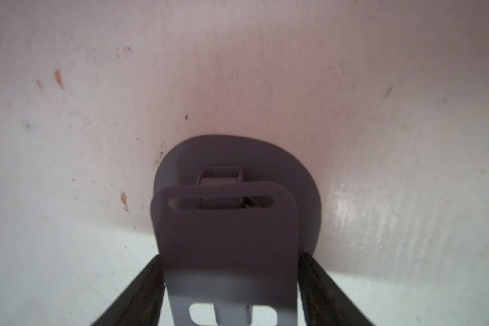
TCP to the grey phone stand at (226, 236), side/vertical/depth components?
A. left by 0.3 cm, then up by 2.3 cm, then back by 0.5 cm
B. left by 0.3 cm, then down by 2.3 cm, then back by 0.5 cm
A
